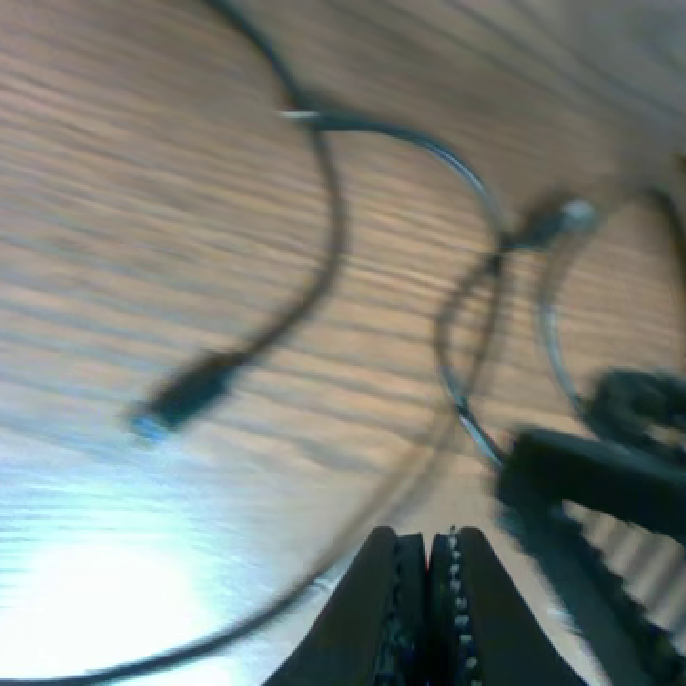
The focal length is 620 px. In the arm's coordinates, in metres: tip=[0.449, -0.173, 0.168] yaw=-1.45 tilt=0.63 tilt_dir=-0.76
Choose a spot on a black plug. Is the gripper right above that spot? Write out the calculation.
Black plug: pixel (193, 389)
Spot straight below the gripper: (212, 399)
Gap right in the picture: about -0.007 m
Gap up in the picture: about 0.005 m
Picture right, in the arm's axes = (cos(yaw), sin(yaw)) = (cos(-1.45), sin(-1.45)) = (0.121, -0.993)
Picture up, in the arm's axes = (-sin(yaw), cos(yaw)) = (0.993, 0.121)
Move = gap right * picture right + gap up * picture up = -0.007 * (0.121, -0.993) + 0.005 * (0.993, 0.121) = (0.004, 0.008) m
Target = tip + move = (0.449, -0.173) + (0.004, 0.008) = (0.453, -0.165) m
Length of the move = sqrt(0.004^2 + 0.008^2) = 0.009 m
Lined up (within 0.02 m)? 0.009 < 0.02, so yes
